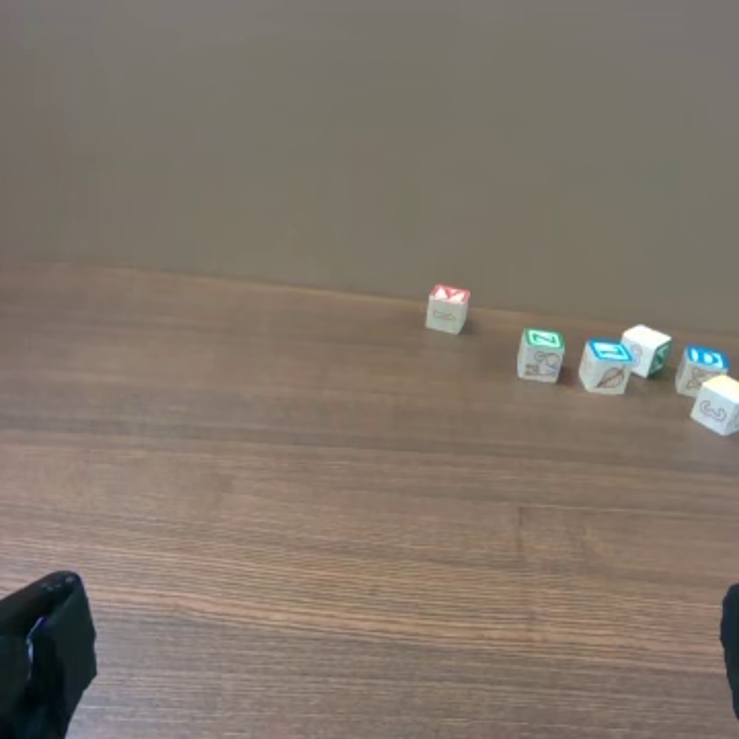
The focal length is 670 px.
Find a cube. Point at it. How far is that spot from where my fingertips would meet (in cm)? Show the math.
Where the fingertips would meet: pixel (415, 607), depth ≈ 9.5 cm
Cube: pixel (727, 399), depth ≈ 47.4 cm
Forward = object depth - fingertip depth = 47.4 - 9.5 = 37.9 cm
Right of the fingertips ≈ 21.9 cm
Down from the fingertips ≈ -1.4 cm
Straight-line distance = sqrt(forward^2 + right^2 + down^2) = sqrt(37.9^2 + 21.9^2 + (-1.4)^2) = 43.8 cm
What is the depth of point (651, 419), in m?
0.488
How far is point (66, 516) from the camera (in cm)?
33.6
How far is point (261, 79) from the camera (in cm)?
54.0
